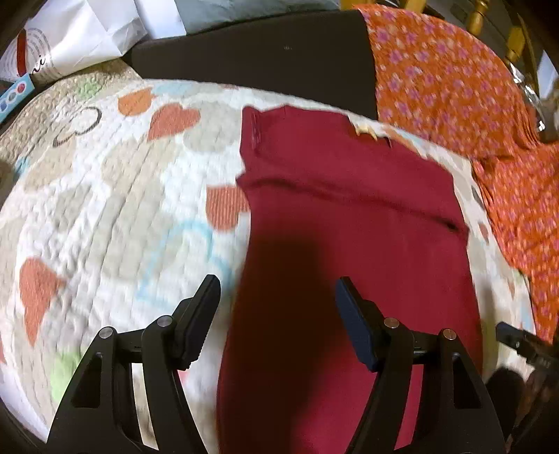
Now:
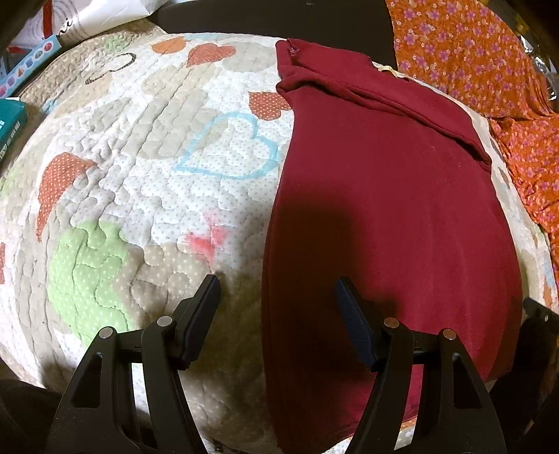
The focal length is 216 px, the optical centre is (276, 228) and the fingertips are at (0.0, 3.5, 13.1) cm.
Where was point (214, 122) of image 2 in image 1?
[169, 236]
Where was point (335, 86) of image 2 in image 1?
[299, 182]
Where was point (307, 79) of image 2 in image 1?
[268, 178]
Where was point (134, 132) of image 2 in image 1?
[95, 240]
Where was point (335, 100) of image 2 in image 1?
[298, 200]
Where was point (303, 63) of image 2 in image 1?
[265, 153]
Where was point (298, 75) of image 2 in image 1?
[258, 173]
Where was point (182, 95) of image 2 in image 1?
[140, 188]
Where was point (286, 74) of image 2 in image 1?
[246, 166]
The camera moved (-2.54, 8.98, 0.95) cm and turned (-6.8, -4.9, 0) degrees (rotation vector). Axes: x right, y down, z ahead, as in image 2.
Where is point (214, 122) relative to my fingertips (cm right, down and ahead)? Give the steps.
In image 1: (169, 236)
Lens distortion: too large to triangulate
Depth by eye ≈ 19.2 cm
Right of the camera ≈ -6.2 cm
Down from the camera ≈ -10.7 cm
From the fingertips = (right, down, depth) − fingertips = (-6.2, -10.7, 19.2) − (0.0, 3.5, 13.1) = (-6.2, -14.2, 6.1) cm
Between the fingers? no
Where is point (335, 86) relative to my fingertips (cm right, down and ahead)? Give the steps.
In image 1: (299, 182)
Lens distortion: too large to triangulate
Depth by eye ≈ 20.5 cm
Right of the camera ≈ 7.0 cm
Down from the camera ≈ -16.7 cm
From the fingertips = (right, down, depth) − fingertips = (7.0, -16.7, 20.5) − (0.0, 3.5, 13.1) = (7.0, -20.2, 7.4) cm
Between the fingers? no
